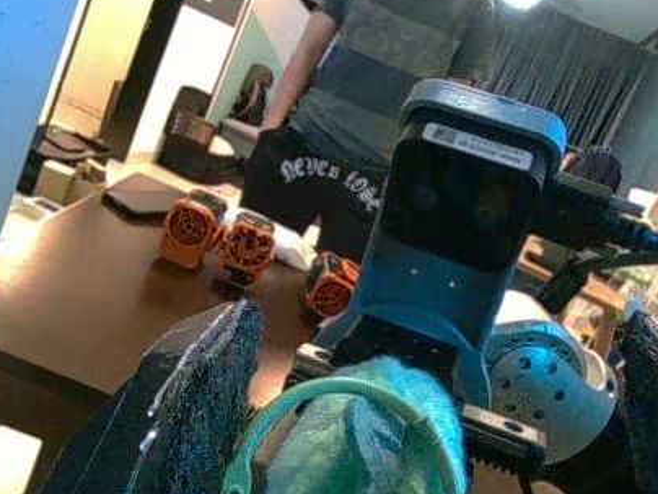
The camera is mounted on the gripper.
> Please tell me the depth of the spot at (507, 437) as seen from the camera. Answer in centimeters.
about 17.1 cm
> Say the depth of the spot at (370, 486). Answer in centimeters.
about 11.3 cm
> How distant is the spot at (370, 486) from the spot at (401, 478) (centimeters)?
about 0.6 cm
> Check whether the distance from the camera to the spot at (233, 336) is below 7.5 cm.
no
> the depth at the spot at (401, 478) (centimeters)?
about 11.7 cm
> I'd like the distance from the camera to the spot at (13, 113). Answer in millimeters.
about 359 mm
